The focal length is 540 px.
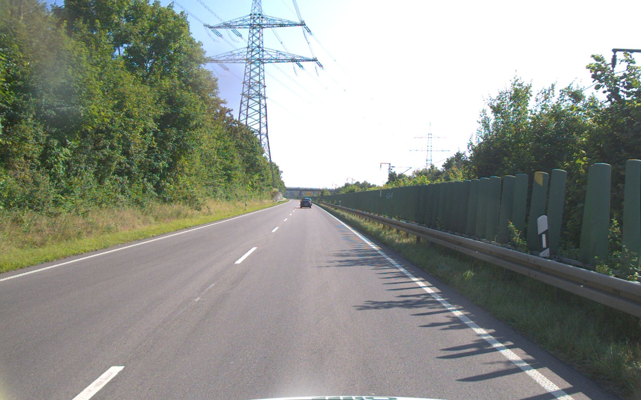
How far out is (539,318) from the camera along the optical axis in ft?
21.3

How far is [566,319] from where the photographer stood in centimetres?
652

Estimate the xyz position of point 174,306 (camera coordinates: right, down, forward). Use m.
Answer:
(-2.14, 1.47, 7.60)

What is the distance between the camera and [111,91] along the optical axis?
26990 millimetres

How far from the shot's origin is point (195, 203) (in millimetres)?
41735

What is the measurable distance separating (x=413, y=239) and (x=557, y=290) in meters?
10.4

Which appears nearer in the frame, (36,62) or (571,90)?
(571,90)

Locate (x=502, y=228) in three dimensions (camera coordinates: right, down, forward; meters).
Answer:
(3.23, 0.55, 9.87)

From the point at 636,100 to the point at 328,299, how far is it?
616 centimetres

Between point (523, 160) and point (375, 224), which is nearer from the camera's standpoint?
point (523, 160)

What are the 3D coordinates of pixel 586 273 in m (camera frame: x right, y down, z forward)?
(2.99, 0.84, 6.19)

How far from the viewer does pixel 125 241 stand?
17.7 m

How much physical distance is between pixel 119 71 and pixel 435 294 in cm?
2426

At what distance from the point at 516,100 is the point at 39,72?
15835 mm

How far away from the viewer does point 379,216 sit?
2478cm

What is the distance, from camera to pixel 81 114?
2061 centimetres

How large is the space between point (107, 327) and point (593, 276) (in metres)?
5.61

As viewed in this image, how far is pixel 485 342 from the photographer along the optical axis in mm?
5982

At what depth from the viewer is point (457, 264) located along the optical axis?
11.6 metres

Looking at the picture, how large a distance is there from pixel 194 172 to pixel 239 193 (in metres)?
28.1

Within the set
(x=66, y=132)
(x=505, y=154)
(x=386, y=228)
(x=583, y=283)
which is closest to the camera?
(x=583, y=283)

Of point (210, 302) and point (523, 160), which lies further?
point (523, 160)

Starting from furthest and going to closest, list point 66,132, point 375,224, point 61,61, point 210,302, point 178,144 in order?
point 178,144 > point 375,224 > point 66,132 > point 61,61 > point 210,302
